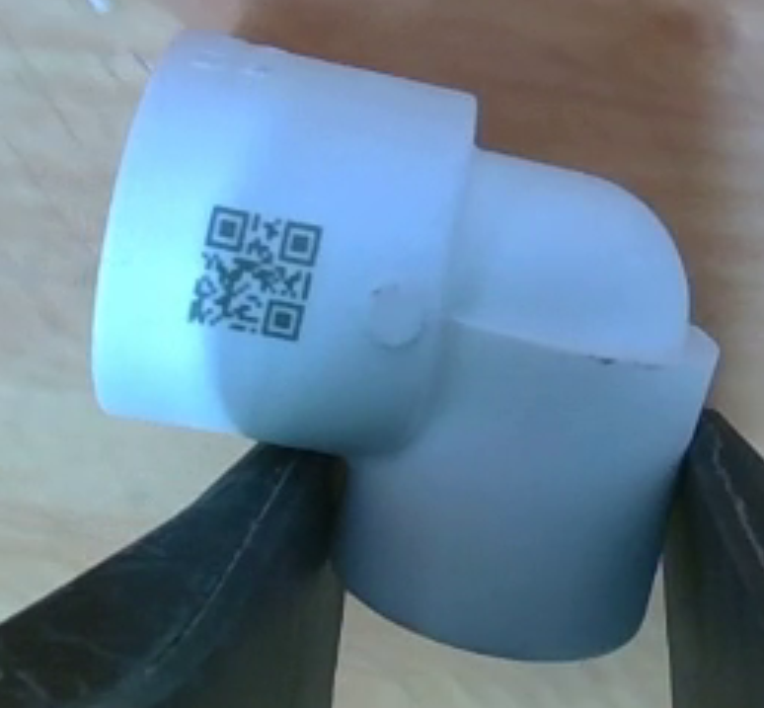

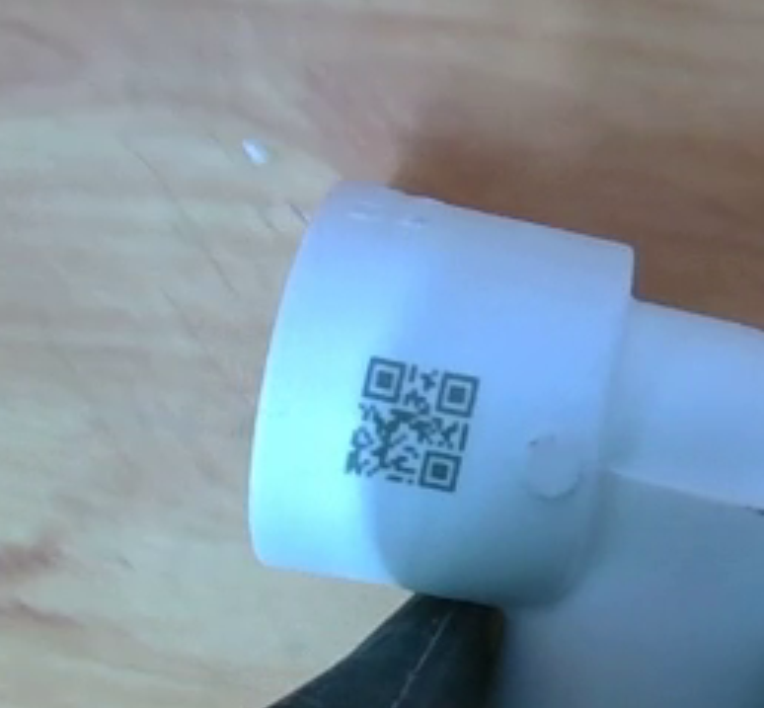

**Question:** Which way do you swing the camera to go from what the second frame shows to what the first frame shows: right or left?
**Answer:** right

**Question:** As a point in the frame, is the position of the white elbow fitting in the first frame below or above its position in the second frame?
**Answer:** above

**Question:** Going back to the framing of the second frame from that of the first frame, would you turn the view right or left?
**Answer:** left

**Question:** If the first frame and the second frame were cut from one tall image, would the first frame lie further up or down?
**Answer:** down

